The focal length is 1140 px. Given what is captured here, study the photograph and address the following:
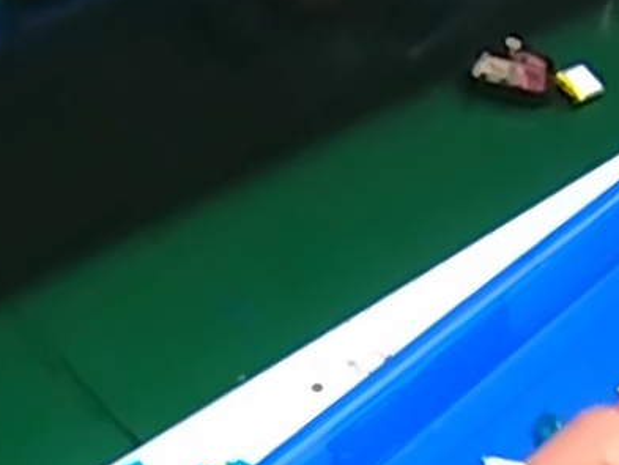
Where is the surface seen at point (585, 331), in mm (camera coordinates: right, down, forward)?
(107, 39, 442)

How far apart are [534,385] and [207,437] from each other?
0.399 ft

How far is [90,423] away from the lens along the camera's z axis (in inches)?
30.40

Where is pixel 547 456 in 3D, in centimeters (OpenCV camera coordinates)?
(4.2, 4.0, 20.4)

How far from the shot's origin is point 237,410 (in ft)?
1.393

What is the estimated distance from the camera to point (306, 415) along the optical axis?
0.420 metres

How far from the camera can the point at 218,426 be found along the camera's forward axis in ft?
1.371

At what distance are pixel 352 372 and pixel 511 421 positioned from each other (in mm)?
62

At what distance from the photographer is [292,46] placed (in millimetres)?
1291

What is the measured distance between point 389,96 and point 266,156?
15.9 centimetres

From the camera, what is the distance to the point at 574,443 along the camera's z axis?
7.98 inches

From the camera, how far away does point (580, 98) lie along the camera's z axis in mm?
560

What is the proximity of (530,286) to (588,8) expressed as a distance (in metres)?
1.045

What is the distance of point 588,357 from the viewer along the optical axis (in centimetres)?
43.6

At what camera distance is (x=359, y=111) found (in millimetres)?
1319

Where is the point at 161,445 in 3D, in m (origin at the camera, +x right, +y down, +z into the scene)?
(-0.053, 0.076, 0.413)
